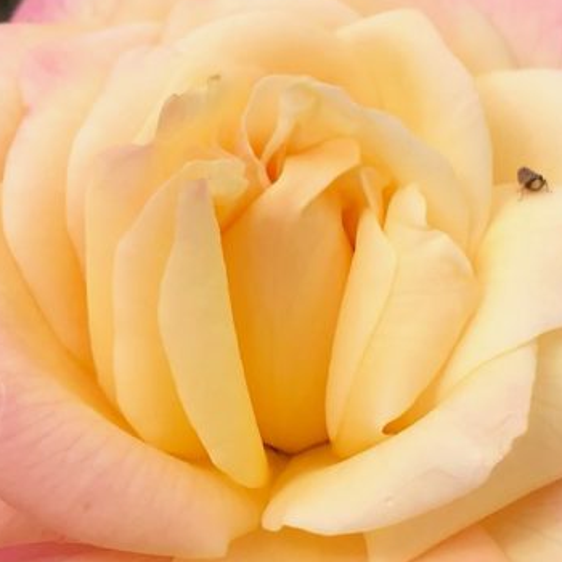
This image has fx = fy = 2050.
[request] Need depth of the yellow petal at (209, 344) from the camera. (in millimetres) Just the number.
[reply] 172
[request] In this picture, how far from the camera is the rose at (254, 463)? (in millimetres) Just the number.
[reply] 179
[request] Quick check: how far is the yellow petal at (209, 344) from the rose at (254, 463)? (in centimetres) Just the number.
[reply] 1.3
